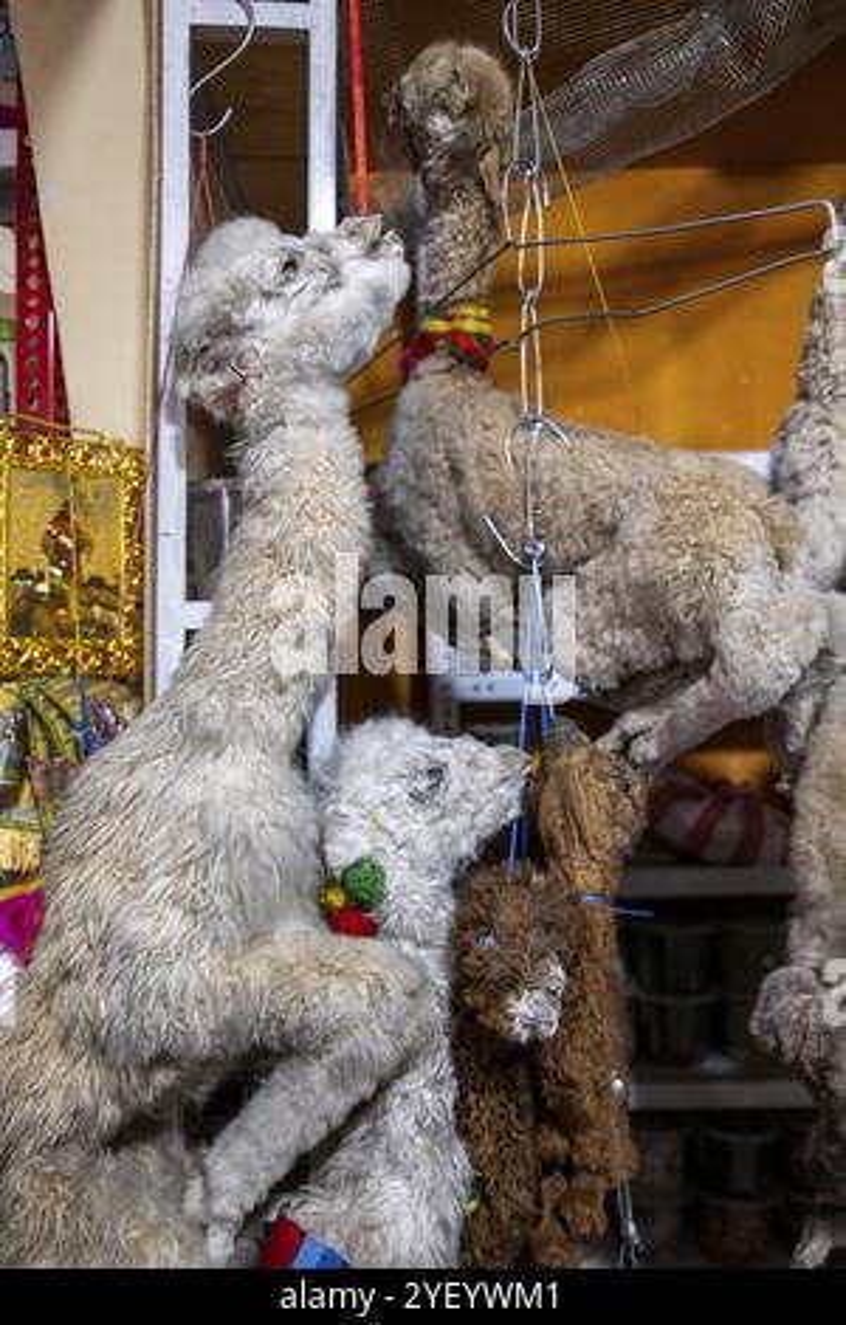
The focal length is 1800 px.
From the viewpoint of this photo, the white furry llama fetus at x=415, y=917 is 103.7 cm away.
